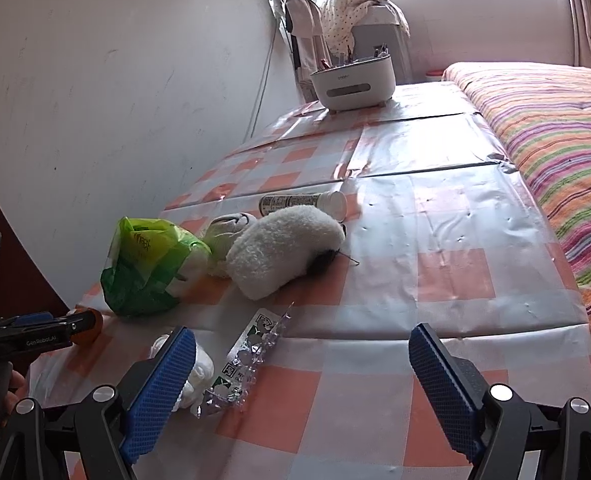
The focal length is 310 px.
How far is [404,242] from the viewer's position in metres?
0.255

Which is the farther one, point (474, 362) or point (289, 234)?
point (289, 234)

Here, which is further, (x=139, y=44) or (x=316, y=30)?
(x=316, y=30)

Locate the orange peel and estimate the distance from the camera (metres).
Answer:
(94, 332), 0.272 metres

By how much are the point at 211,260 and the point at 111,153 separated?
0.529 meters

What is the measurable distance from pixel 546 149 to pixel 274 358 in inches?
17.14

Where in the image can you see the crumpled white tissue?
(199, 370)

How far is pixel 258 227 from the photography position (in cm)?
25.8

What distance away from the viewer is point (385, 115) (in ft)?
1.958

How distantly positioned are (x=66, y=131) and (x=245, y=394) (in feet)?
2.156

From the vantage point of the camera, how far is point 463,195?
0.927ft

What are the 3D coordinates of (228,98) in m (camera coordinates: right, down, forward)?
(-0.240, -0.505, 1.009)

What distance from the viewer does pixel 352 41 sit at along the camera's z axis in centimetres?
168.0

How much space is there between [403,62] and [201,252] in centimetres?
201.0

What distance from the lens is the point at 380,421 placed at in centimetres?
13.9

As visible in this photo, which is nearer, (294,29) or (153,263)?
(153,263)

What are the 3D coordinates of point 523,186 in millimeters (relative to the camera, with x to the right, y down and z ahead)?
(242, -59, 262)

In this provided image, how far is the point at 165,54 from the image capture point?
0.739m

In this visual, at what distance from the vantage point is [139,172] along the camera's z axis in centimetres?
69.4
